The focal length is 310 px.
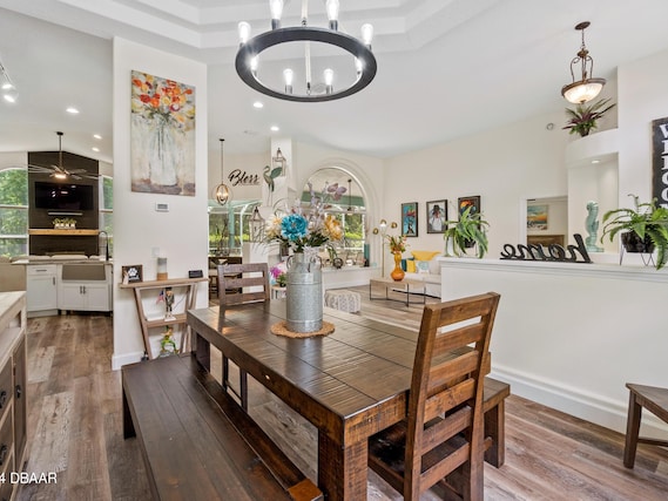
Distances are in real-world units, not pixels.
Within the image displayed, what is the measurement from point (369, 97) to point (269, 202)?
3043 millimetres

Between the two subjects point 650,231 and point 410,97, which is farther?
point 410,97

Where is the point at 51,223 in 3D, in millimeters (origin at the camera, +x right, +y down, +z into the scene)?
(-6322, -607, 7058)

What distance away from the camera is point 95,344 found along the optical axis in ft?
12.7

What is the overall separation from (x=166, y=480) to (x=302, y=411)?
0.49m

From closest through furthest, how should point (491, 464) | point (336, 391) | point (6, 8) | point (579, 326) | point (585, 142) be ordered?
1. point (336, 391)
2. point (491, 464)
3. point (579, 326)
4. point (6, 8)
5. point (585, 142)

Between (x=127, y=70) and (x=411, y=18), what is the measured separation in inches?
114

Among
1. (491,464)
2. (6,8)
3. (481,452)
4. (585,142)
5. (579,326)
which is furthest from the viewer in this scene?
(585,142)

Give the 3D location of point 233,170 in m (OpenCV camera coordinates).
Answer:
(-2.54, -2.02, 7.90)

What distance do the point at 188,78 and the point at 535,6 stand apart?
3.60 m

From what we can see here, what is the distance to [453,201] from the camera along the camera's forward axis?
7.22 meters

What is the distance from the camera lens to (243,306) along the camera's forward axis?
2.28 meters

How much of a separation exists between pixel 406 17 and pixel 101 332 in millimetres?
5390

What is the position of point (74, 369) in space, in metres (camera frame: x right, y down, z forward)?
(-2.56, 1.17, 3.11)

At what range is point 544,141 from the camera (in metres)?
5.66

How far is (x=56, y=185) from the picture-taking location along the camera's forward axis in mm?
7123

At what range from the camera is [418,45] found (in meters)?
3.26

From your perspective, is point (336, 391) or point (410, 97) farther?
point (410, 97)

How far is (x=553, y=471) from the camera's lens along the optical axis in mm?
1671

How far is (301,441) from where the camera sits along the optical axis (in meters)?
1.97

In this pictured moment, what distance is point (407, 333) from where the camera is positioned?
167cm

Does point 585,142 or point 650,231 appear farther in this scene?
point 585,142

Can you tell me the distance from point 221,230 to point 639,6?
27.7ft
